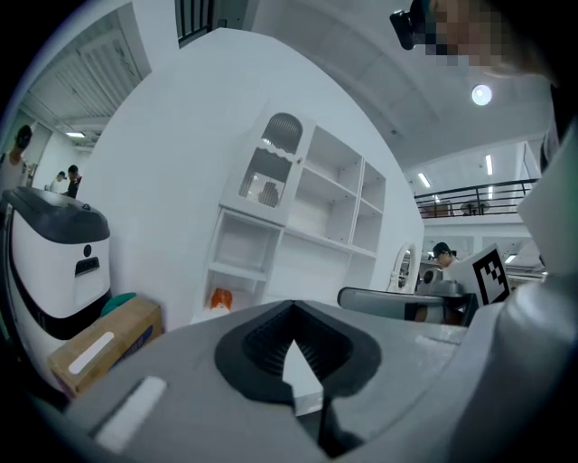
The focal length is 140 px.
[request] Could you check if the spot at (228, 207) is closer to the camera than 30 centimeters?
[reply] No
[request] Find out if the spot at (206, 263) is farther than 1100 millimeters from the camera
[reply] No
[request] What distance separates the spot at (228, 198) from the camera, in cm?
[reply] 50.2 centimeters
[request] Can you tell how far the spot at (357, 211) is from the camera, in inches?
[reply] 29.7 inches
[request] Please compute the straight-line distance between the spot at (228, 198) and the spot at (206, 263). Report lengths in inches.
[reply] 10.7 inches
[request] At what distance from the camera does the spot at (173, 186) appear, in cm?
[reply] 60.7 centimeters
